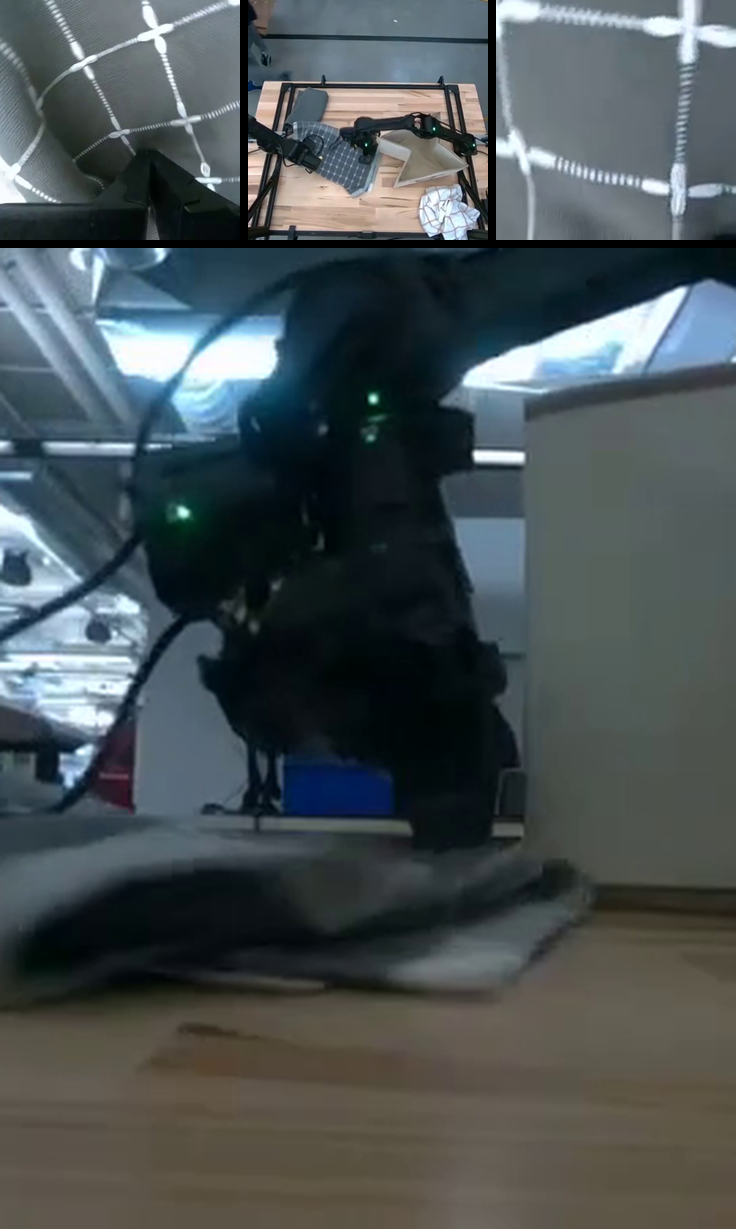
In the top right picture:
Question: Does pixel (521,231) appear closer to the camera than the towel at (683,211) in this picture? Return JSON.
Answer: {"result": false}

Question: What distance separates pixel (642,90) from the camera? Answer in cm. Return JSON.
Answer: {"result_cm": 9.5}

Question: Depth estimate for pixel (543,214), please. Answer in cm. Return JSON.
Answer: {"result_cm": 11.9}

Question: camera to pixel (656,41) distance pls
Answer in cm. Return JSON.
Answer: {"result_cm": 9.0}

